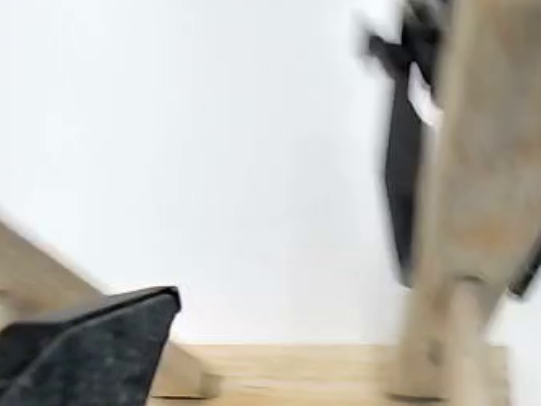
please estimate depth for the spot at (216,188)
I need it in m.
0.389 meters from the camera.
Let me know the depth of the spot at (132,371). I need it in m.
I'd estimate 0.086 meters.
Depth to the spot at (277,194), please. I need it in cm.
About 36.9 centimeters from the camera.
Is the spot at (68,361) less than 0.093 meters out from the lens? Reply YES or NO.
YES
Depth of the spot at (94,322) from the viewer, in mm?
It's roughly 77 millimeters from the lens.
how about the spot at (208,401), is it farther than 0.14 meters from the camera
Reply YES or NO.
YES
